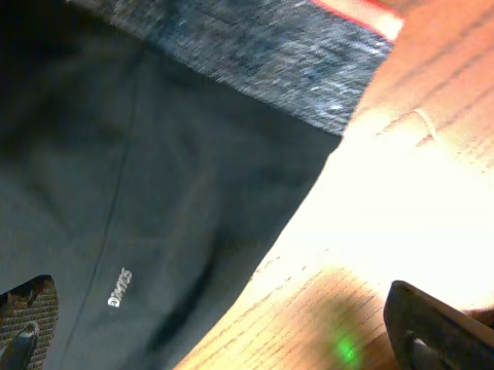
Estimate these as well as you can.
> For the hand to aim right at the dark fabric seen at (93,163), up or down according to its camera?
up
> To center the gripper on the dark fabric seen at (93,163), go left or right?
left
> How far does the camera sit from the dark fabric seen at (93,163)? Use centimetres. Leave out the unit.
16.0
